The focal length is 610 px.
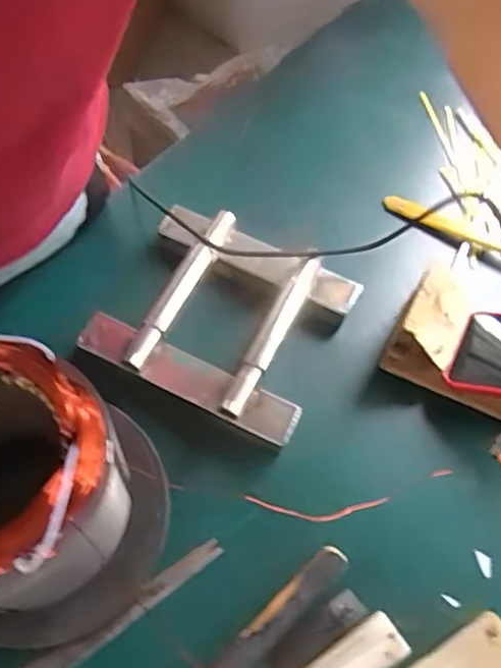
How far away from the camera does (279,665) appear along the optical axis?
1.424ft

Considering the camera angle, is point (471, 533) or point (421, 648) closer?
point (421, 648)

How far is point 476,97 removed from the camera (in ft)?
1.25

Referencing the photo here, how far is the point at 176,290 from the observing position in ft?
1.78

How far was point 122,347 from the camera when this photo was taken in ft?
1.69

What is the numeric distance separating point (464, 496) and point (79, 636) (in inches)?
12.77

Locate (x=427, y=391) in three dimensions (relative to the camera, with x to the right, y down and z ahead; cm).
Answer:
(15.3, 5.2, 55.0)

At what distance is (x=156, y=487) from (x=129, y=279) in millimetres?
223

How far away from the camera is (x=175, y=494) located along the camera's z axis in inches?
18.95

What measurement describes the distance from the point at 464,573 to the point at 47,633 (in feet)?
1.05

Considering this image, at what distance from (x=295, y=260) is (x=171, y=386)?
0.17 meters

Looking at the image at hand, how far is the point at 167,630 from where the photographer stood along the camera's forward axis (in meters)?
0.44

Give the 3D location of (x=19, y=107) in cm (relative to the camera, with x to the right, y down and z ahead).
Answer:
(-11.0, -10.7, 28.7)

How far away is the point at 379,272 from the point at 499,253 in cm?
12.5

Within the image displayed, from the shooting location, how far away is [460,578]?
482 mm

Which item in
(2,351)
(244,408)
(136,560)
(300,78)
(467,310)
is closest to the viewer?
(2,351)

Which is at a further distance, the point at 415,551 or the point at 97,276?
the point at 97,276

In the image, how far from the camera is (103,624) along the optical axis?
0.43 m

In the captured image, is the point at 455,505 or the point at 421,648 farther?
the point at 455,505

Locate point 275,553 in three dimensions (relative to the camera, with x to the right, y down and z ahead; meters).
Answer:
(0.018, 0.172, 0.472)

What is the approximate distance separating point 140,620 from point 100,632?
3.2 centimetres

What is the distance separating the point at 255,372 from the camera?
0.50 meters

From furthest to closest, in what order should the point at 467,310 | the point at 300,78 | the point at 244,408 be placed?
the point at 300,78 > the point at 467,310 > the point at 244,408
